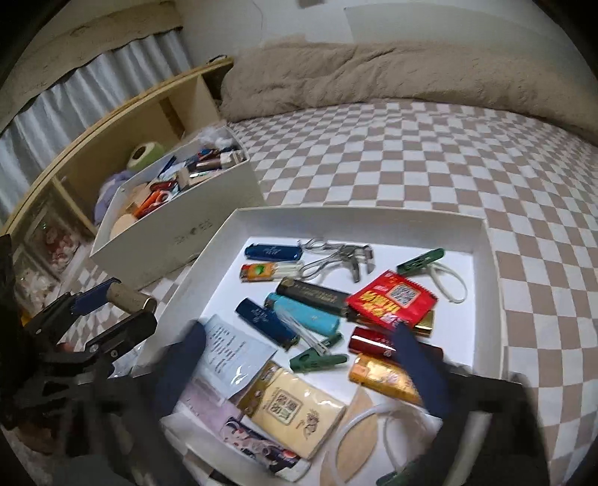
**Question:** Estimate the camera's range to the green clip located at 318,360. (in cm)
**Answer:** ~18.0 cm

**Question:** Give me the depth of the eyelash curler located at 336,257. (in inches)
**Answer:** ~9.8 in

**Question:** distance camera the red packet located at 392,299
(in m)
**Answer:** ~0.190 m

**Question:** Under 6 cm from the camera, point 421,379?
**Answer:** no

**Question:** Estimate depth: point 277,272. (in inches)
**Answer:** ~10.4 in

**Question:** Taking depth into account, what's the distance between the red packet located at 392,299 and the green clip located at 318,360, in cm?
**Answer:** ~8.4 cm

